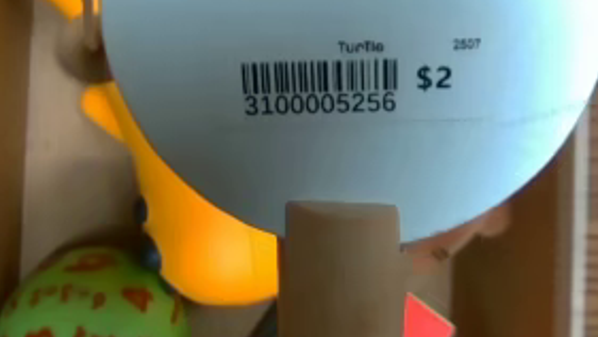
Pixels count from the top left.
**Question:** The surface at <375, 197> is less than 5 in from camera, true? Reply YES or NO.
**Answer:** YES

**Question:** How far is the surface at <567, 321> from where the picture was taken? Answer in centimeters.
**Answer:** 21.4 cm.

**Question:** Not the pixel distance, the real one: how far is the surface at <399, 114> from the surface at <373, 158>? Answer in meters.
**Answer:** Around 0.006 m, point to point.

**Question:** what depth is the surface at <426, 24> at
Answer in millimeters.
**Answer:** 75 mm, roughly.

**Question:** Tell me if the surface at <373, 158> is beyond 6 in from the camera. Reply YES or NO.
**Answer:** NO

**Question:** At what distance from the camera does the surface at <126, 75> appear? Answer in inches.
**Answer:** 3.1 in, roughly.

